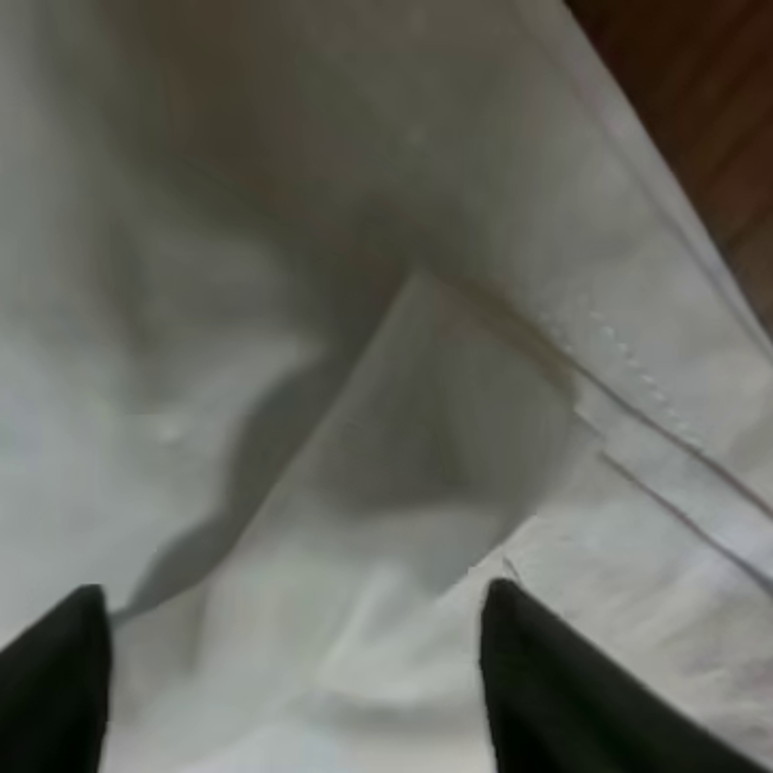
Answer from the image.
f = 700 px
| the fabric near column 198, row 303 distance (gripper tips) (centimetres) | 5.1 |
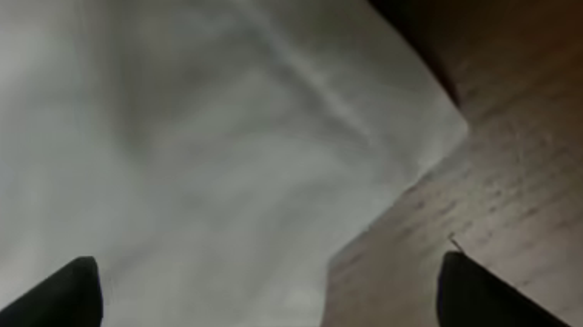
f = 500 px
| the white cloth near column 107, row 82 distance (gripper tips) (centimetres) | 6.6 |
